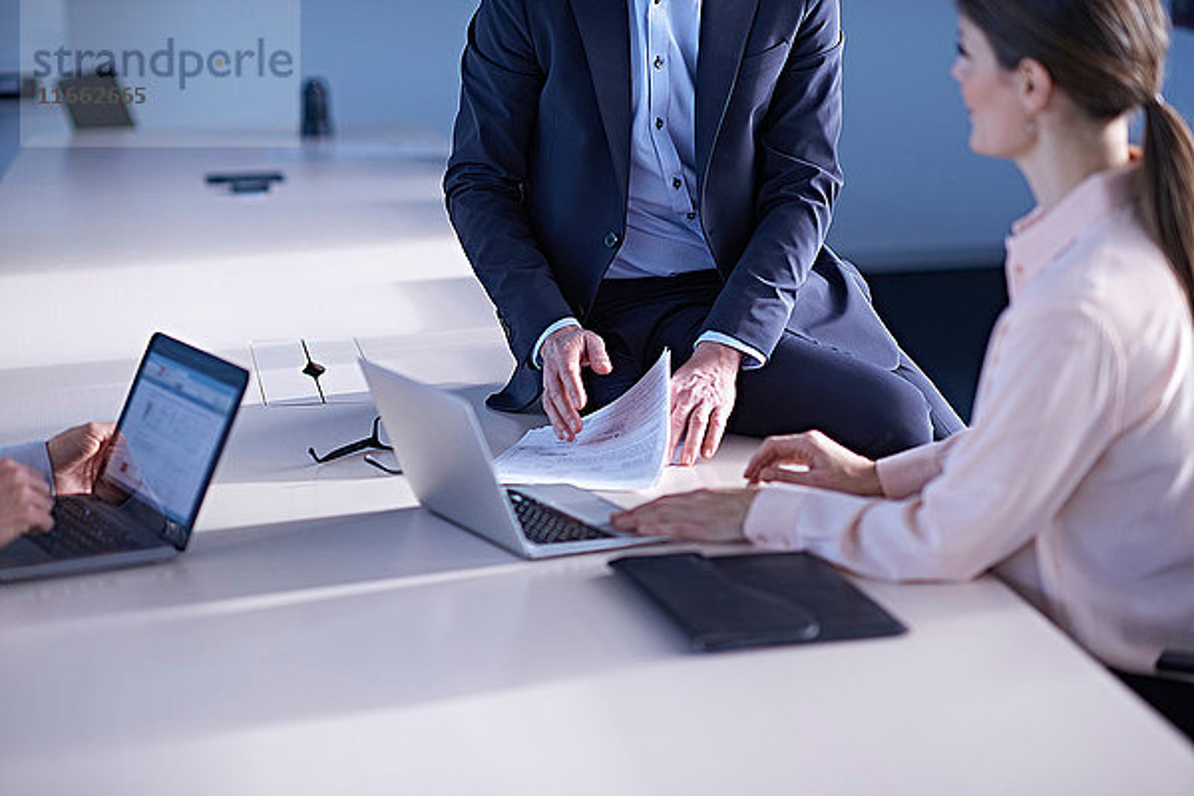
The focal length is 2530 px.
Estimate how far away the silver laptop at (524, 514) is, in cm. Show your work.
Endpoints: (363, 358), (637, 547)
Physical span ≈ 39.0 cm
Span in the image = √((637 - 363)² + (547 - 358)²) = 333 px
Distance = focal length · physical span / span in the image = 2530 · 39.0 / 333 = 296.3 cm
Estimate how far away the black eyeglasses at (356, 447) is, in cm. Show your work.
Endpoints: (308, 449), (394, 449)
Physical span ≈ 11.4 cm
Span in the image = 394 - 308 = 86 px
Distance = focal length · physical span / span in the image = 2530 · 11.4 / 86 = 335.4 cm
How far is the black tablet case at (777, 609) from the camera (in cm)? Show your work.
Endpoints: (609, 563), (908, 630)
Physical span ≈ 32.8 cm
Span in the image = √((908 - 609)² + (630 - 563)²) = 306 px
Distance = focal length · physical span / span in the image = 2530 · 32.8 / 306 = 271.2 cm
